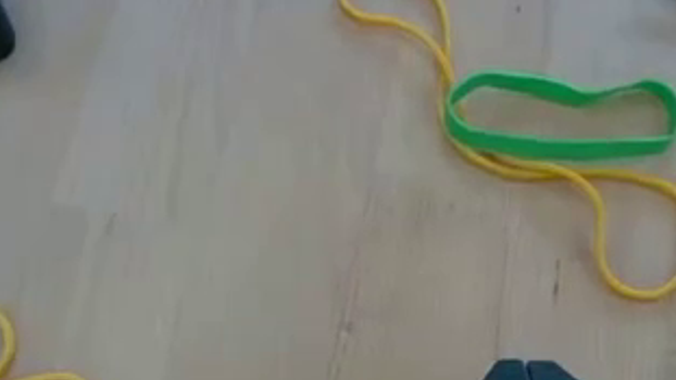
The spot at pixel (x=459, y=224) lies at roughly 8.2 in from the camera.
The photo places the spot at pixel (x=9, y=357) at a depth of 8.0 in.
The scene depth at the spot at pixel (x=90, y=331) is 8.1 in.
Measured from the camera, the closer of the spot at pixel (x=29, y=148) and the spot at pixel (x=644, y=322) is the spot at pixel (x=644, y=322).
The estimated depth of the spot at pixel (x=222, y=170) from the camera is 8.7 in.
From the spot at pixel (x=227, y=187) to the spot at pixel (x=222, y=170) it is 0.2 in.
